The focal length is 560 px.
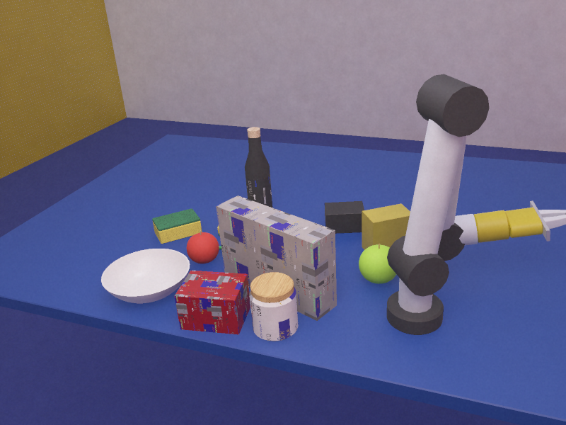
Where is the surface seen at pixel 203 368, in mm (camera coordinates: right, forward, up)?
(-303, 2133, -594)

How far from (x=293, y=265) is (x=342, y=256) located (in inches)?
9.30

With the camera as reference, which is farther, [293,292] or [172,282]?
[172,282]

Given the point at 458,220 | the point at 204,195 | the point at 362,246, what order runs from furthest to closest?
the point at 204,195
the point at 362,246
the point at 458,220

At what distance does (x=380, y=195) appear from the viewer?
1.480 meters

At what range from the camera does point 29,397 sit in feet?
6.738

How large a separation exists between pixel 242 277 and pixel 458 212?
619 mm

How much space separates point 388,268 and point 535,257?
0.336 m

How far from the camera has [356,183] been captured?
1.558 metres

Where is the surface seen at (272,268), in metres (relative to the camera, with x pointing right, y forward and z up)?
(-0.019, 1.058, -0.105)

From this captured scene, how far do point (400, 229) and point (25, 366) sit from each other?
1.724 meters

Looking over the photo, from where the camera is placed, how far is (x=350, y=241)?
127.9 centimetres

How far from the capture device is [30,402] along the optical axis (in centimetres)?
203.1

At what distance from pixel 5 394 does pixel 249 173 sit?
4.684ft

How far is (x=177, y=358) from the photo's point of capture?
219.6 cm

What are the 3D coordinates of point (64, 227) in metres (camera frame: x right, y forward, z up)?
(-0.557, 1.430, -0.039)

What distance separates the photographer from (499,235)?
1030 mm

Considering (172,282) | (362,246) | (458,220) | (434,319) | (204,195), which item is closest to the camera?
(434,319)

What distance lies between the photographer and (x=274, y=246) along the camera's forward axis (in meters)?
1.030

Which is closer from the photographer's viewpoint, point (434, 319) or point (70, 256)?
point (434, 319)

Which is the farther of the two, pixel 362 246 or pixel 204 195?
pixel 204 195

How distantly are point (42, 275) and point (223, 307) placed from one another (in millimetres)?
493

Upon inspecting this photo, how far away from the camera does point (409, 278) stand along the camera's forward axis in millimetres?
920
